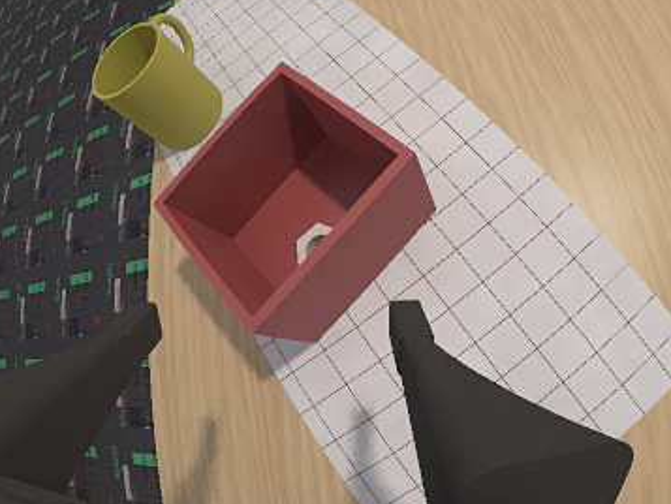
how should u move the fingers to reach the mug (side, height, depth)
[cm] Left by 11.1 cm, up by 9.1 cm, forward by 19.6 cm.
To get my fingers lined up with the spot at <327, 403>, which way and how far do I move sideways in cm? Right by 1.4 cm.
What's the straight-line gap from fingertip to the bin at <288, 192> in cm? ~19.2 cm.
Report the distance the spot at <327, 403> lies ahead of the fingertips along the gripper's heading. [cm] ~10.7 cm.
